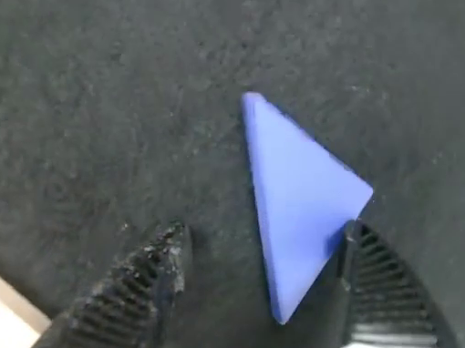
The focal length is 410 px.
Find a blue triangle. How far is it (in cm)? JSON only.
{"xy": [300, 187], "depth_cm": 12.1}
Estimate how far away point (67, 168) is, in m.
0.106
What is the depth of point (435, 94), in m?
0.128
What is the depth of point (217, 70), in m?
0.110
